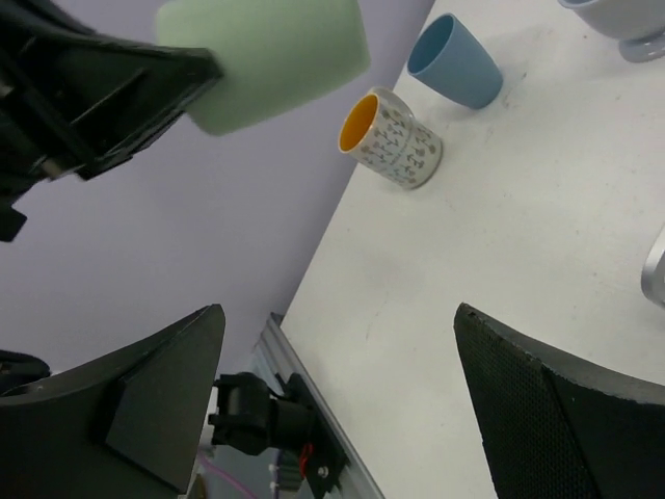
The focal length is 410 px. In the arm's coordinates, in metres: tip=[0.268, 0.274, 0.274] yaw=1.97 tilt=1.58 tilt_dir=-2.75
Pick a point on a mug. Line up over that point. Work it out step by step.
Mug: at (381, 134)
Spot straight below the gripper: (663, 433)
Offset right in the image ≈ -0.102 m
Offset up in the image ≈ 0.359 m
Image right, in the arm's axes = (cos(yaw), sin(yaw)) = (cos(1.97), sin(1.97)) = (-0.389, 0.921)
Image up, in the arm's axes = (-sin(yaw), cos(yaw)) = (-0.921, -0.389)
Move = offset right × image right + offset up × image up = -0.102 × (-0.389, 0.921) + 0.359 × (-0.921, -0.389) = (-0.291, -0.234) m
Target = tip + move = (0.268, 0.274) + (-0.291, -0.234) = (-0.023, 0.040) m
Distance to move = √((-0.291)² + (-0.234)²) = 0.373 m
Already lined up (within 0.02 m)? 0.373 ≥ 0.02, so no
